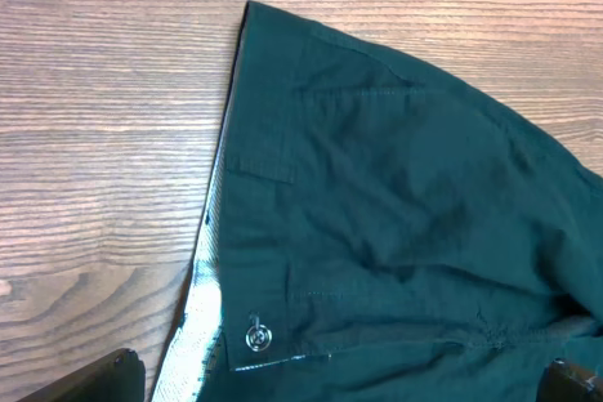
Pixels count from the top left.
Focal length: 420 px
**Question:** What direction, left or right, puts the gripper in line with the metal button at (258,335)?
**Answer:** Should be left.

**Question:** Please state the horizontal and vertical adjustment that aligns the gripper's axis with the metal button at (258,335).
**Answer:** The gripper should go 5.0 centimetres to the left and 9.5 centimetres down.

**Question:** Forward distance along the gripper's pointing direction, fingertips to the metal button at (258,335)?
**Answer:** The metal button at (258,335) is 12.3 centimetres ahead.

